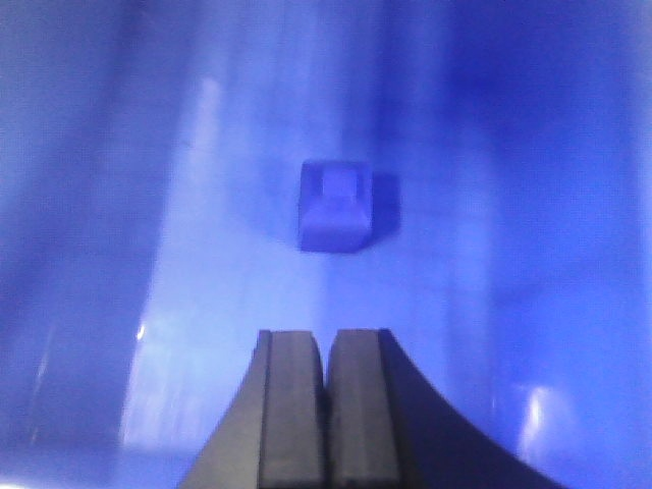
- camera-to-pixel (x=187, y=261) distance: 0.366 m
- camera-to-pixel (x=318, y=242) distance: 0.342 m
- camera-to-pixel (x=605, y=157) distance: 0.263 m
